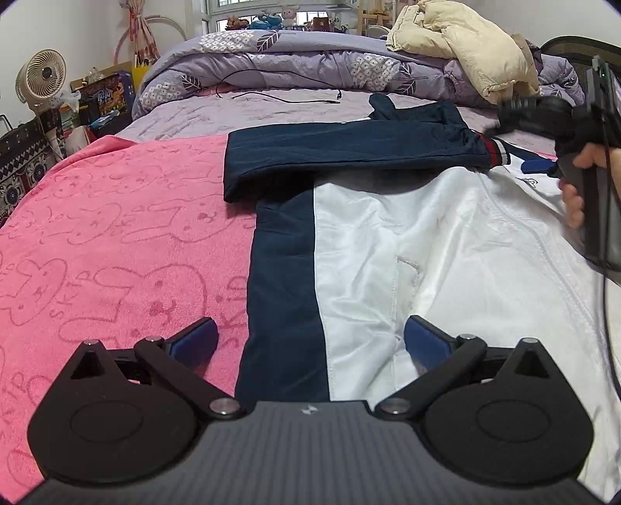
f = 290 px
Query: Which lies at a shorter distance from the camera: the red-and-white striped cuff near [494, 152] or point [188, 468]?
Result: point [188, 468]
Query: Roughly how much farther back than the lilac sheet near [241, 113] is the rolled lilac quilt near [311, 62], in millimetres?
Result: 175
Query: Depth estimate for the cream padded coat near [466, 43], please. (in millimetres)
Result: 633
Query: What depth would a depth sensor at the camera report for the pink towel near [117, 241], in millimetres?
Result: 205
